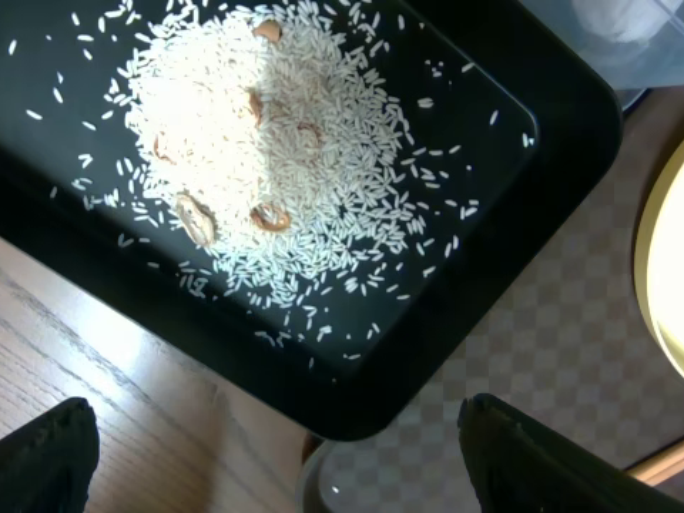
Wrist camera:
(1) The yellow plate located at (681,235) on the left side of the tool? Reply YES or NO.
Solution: NO
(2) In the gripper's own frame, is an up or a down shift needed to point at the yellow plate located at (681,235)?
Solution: down
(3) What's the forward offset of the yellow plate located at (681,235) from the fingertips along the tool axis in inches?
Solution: 5.6 in
